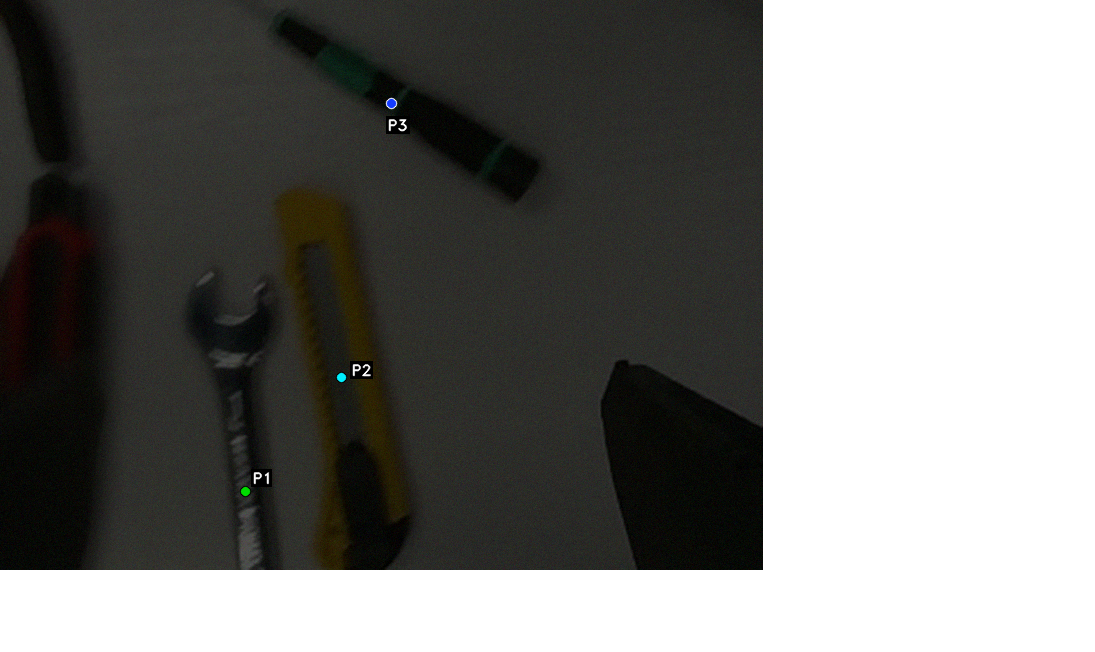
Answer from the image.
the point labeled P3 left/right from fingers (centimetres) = right: 1.3
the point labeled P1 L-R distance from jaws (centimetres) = left: 3.4
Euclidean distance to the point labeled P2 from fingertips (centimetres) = 14.2
